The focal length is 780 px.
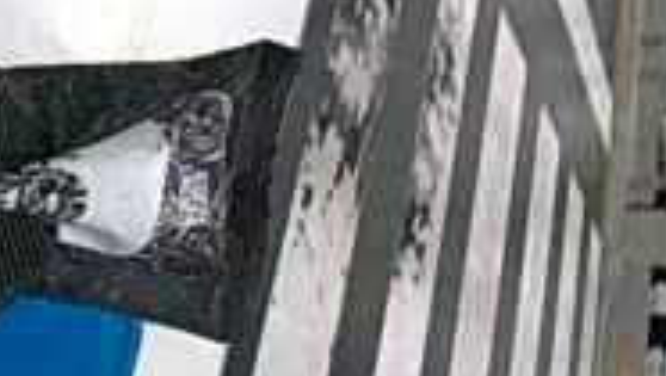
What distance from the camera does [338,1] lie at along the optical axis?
2.361 metres

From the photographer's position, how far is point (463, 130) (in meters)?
3.407

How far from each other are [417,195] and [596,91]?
3.788m

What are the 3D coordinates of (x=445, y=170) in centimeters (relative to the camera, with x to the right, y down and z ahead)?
(45.9, -7.4, 322.8)

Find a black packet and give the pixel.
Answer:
[145,191]

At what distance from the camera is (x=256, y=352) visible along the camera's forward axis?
1.980 meters

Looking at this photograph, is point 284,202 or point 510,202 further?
point 510,202

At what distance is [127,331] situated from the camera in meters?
0.351

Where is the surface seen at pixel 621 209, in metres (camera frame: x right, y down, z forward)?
(2.500, 0.188, 6.877)

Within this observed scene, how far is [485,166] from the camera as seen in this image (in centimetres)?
369.3

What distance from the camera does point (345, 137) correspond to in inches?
94.77

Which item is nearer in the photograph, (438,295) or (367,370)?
(367,370)

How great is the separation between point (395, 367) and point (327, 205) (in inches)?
31.23

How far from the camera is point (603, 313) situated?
6677 mm

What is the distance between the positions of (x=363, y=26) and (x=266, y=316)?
1025 millimetres

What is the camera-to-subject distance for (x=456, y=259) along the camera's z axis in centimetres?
336.1

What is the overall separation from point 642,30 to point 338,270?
582.8 cm

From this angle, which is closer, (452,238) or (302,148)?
(302,148)
